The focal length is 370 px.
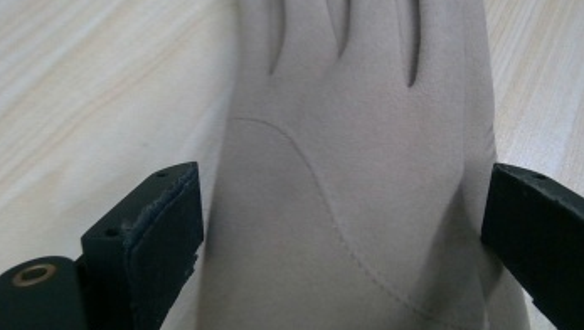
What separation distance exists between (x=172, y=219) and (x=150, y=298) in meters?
0.017

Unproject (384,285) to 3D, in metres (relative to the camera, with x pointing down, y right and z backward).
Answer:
(0.032, 0.025, -0.097)

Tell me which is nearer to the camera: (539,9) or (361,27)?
(361,27)

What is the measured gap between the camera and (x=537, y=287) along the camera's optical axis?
0.076m

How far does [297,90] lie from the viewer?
0.129 metres

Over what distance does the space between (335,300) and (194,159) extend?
0.225ft

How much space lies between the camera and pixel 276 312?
0.317ft

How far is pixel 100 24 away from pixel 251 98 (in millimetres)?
75

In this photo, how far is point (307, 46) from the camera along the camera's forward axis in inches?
5.45

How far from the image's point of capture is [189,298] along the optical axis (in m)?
0.100

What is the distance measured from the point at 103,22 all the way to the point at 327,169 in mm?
113

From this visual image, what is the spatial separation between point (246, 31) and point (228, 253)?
3.57 inches

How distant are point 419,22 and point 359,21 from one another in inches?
1.03

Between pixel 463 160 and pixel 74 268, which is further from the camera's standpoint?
pixel 463 160

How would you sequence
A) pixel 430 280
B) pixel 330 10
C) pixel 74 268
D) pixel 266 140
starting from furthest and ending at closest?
1. pixel 330 10
2. pixel 266 140
3. pixel 430 280
4. pixel 74 268

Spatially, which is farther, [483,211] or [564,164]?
[564,164]

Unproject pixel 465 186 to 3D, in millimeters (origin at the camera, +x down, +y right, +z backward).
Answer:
(6, 54, -110)

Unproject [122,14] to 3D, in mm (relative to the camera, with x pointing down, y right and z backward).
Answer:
(-62, -70, -153)

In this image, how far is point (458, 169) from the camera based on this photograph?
0.113 metres

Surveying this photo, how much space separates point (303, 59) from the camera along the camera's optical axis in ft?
0.444

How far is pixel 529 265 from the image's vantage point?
3.10 inches

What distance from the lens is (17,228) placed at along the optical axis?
123mm

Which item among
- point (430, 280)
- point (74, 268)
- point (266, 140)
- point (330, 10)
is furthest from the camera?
point (330, 10)
